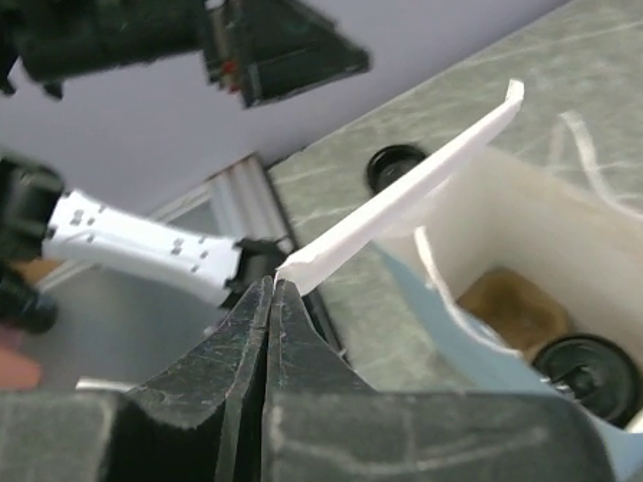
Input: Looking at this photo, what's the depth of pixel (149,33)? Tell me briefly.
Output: Looks like 327 mm.
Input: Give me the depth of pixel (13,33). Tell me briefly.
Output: Roughly 313 mm from the viewpoint.
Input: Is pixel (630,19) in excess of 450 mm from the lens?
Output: Yes
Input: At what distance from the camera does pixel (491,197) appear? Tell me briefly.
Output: Roughly 482 mm from the viewpoint.
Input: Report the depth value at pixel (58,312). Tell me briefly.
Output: 868 mm, roughly.
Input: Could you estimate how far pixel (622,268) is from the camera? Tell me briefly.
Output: Around 424 mm.
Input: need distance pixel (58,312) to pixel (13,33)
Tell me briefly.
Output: About 646 mm, straight-line.
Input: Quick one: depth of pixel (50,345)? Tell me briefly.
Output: Around 847 mm.
